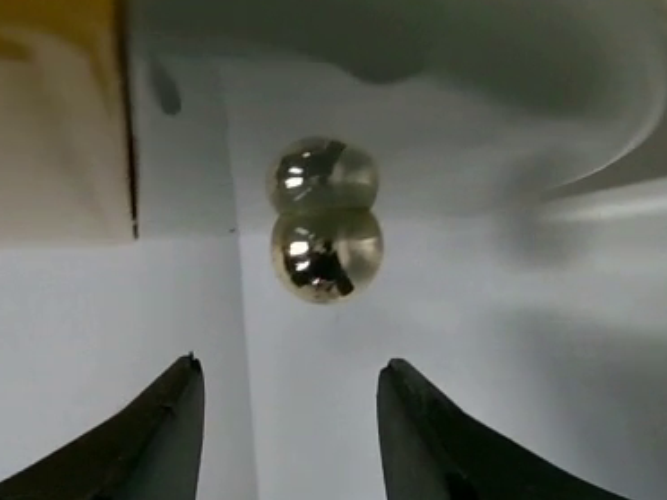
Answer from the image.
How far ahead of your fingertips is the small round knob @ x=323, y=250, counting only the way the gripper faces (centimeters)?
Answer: Still 1.3 cm.
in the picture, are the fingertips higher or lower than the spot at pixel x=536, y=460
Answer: In the picture, the fingertips appear higher than the spot at pixel x=536, y=460.
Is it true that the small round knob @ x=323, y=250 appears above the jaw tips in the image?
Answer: Yes.
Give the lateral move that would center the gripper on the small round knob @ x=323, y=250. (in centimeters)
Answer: Roughly 0.7 cm to the right.
